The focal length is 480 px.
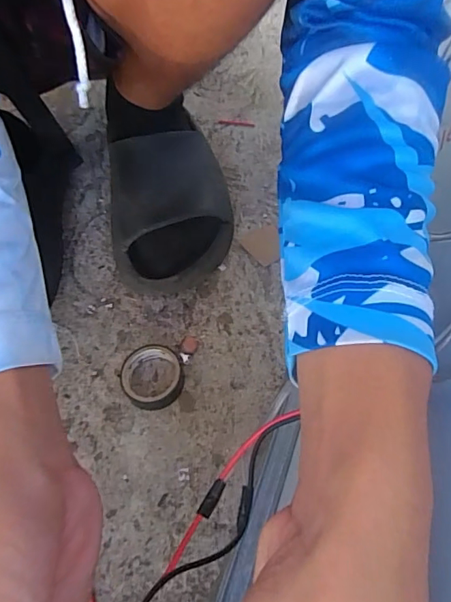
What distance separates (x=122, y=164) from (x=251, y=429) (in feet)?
0.882

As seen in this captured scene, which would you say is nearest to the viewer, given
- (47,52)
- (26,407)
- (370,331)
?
(370,331)

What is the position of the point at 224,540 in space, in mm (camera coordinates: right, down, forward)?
(1, 172, 357)

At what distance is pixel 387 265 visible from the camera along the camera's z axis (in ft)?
0.570

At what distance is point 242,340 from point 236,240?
0.365 feet

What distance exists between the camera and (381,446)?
139 mm

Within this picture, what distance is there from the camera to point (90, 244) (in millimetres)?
496

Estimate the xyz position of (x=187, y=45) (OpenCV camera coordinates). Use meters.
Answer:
(-0.021, -0.147, 0.269)

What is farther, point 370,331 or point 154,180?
point 154,180

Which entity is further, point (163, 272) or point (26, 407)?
point (163, 272)

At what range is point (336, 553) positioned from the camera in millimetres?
125

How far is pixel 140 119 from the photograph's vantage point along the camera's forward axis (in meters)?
0.481

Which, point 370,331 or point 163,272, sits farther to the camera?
point 163,272

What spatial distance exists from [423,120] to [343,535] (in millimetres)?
176

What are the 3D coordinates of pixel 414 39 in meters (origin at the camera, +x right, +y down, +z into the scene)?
(0.089, -0.122, 0.216)

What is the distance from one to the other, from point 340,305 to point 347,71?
0.393 feet

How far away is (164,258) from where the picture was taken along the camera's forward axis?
1.451 ft

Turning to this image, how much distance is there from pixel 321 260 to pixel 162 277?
260 mm

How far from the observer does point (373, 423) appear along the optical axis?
0.143m

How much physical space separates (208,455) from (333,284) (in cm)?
24.6

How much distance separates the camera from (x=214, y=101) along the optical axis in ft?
1.973

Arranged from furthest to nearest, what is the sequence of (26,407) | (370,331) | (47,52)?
(47,52) > (26,407) > (370,331)

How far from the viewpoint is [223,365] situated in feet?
1.380
